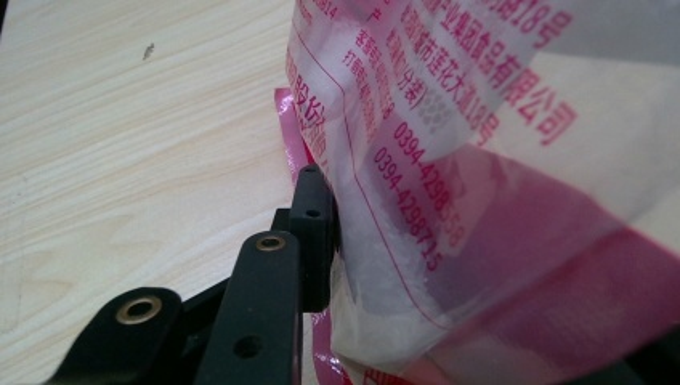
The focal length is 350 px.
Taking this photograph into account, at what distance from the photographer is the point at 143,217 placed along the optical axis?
164mm

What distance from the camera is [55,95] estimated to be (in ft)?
0.732

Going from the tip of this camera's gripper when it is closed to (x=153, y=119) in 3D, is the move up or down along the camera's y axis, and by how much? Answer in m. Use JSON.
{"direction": "up", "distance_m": 0.044}

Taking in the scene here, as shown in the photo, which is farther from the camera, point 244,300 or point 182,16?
point 182,16

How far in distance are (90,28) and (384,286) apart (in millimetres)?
304

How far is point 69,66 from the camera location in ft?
0.777

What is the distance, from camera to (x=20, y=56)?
254 millimetres

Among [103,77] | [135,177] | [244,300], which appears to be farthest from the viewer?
[103,77]

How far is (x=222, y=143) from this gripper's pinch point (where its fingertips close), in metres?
0.101

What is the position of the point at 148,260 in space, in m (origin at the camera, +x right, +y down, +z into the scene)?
(-0.084, 0.030, 0.152)

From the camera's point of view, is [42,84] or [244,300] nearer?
[244,300]

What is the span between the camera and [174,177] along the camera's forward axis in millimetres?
173

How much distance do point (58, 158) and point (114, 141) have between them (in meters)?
0.033

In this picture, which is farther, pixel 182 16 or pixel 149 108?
pixel 182 16

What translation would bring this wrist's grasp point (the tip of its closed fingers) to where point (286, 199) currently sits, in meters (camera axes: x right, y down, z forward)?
(-0.034, 0.001, 0.045)

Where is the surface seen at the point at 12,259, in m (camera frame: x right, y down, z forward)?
(-0.156, 0.031, 0.165)

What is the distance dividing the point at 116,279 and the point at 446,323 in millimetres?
147

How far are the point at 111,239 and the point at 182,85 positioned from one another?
0.098 metres

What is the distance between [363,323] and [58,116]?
23.6 centimetres

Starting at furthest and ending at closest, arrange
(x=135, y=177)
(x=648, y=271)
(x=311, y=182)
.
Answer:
(x=135, y=177), (x=311, y=182), (x=648, y=271)

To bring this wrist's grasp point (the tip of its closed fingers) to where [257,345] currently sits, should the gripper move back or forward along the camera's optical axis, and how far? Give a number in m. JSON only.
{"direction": "back", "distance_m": 0.058}

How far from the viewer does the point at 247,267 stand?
0.232ft

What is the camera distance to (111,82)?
0.723 ft

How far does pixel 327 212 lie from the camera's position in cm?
9.1

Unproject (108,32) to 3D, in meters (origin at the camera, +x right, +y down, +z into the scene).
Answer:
(-0.168, -0.116, 0.250)

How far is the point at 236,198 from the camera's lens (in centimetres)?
16.1

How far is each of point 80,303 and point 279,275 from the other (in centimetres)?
13.0
